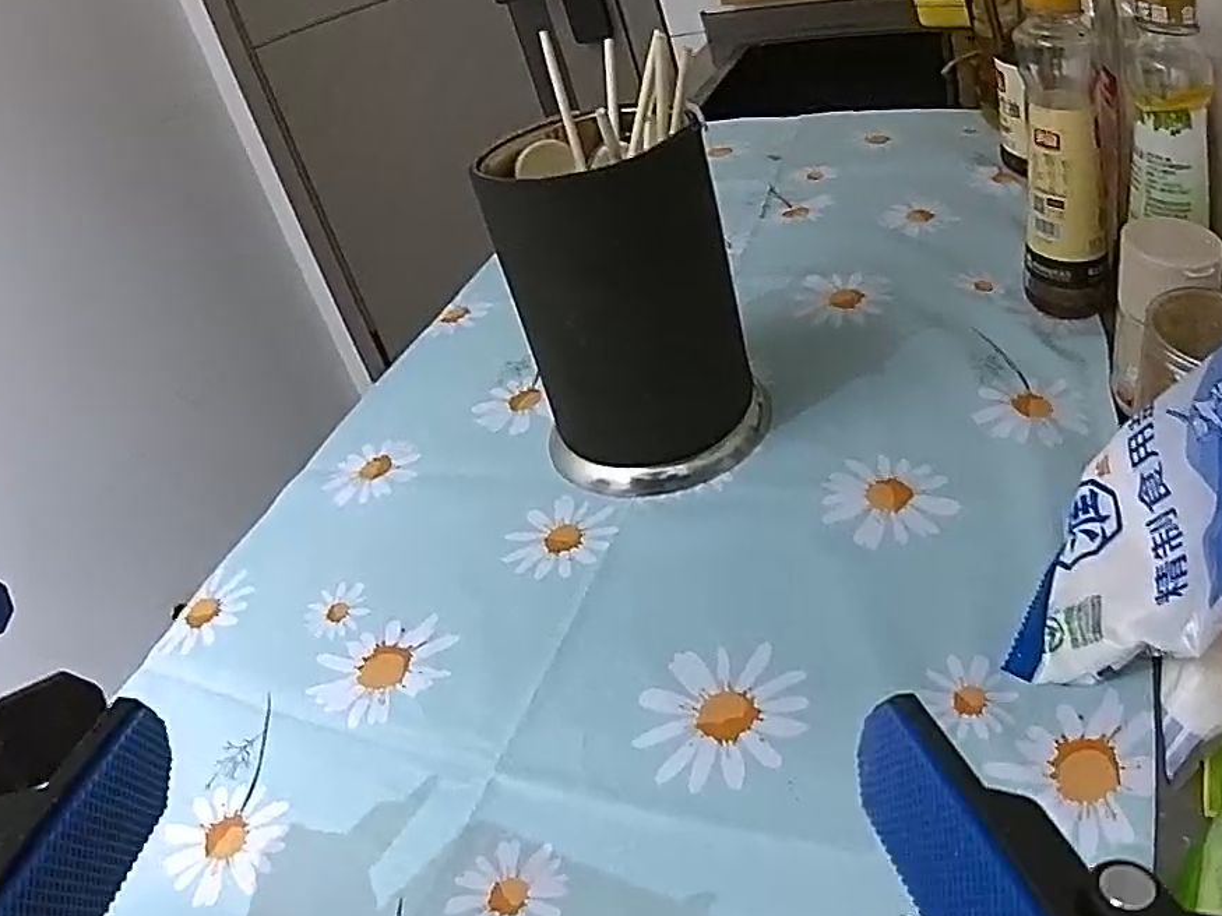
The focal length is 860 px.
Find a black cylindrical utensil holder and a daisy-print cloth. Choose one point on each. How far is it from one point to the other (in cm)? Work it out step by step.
Black cylindrical utensil holder: at (615, 260), depth: about 35.3 cm
Daisy-print cloth: at (521, 884), depth: about 27.5 cm
Gap in the image plane: about 23.6 cm
Depth gap = 35.3 - 27.5 = 7.8 cm
Distance = sqrt(gap in the image plane^2 + depth gap^2) = sqrt(23.6^2 + 7.8^2) = 24.9 cm
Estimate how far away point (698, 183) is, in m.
0.355
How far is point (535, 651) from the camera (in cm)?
36.1
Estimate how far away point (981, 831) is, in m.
0.075
